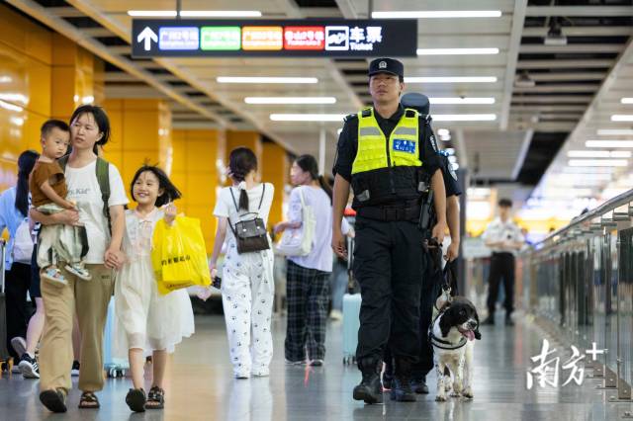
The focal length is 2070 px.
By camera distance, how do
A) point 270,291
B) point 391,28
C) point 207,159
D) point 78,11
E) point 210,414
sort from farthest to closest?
1. point 207,159
2. point 78,11
3. point 391,28
4. point 270,291
5. point 210,414

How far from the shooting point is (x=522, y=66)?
3430 centimetres

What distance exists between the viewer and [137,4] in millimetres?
24421

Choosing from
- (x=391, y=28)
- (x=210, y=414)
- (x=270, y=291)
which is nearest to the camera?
(x=210, y=414)

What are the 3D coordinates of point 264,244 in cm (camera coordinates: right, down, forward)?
(-37, 24, 1473)

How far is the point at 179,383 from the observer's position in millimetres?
13877

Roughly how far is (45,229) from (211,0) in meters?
13.6

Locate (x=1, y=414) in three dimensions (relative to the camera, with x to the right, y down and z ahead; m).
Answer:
(-1.61, 1.05, 10.62)

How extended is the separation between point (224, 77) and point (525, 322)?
6.33m

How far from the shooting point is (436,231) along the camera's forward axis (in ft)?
38.2

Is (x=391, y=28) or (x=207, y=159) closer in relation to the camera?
(x=391, y=28)

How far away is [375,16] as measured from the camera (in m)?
26.4

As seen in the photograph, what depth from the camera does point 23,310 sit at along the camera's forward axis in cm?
1598

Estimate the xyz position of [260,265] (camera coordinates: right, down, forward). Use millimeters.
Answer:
(-404, 397, 14978)

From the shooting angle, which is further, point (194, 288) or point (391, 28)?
point (194, 288)

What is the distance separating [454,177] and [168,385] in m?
2.64

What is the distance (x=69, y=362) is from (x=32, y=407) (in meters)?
0.49

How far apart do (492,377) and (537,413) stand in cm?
409

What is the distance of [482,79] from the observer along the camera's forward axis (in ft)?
110

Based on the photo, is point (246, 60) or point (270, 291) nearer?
point (270, 291)

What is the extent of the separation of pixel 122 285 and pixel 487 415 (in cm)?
214

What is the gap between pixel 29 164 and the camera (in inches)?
575

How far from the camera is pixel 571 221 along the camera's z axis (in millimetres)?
18811
